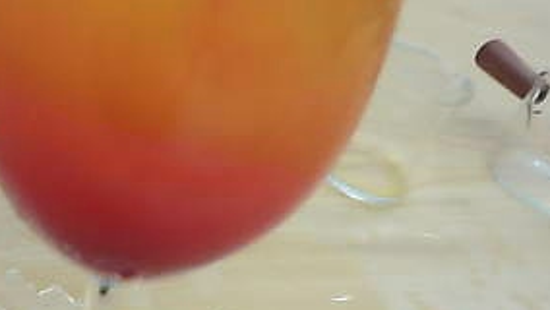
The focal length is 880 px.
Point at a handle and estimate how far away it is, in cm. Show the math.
Position in the image: (498, 61)
Edges: (482, 45), (531, 89)
Apparent size = √((531 − 482)² + (89 − 45)²) = 66 px
True size ≈ 3.9 cm
Depth = focal length × true size ÷ apparent size = 880 × 3.9 ÷ 66 = 52.0 cm
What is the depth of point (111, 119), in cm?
13.6
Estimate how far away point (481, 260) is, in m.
0.405
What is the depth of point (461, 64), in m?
0.579
